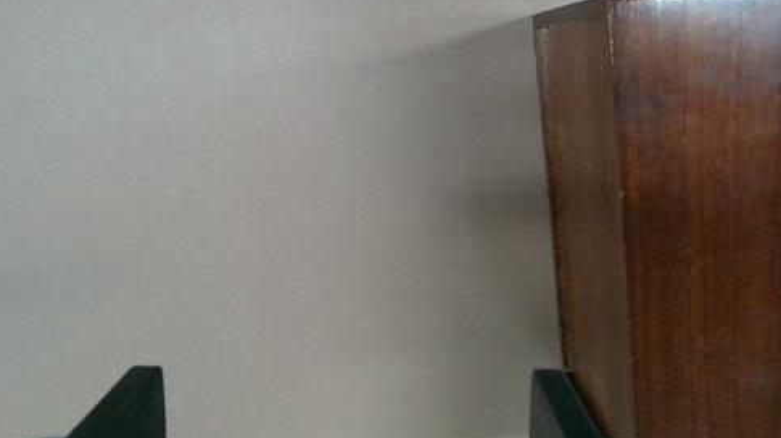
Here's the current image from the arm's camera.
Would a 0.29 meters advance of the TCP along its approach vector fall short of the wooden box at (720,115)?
No
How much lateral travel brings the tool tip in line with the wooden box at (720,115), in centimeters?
Right: 20.0 centimeters
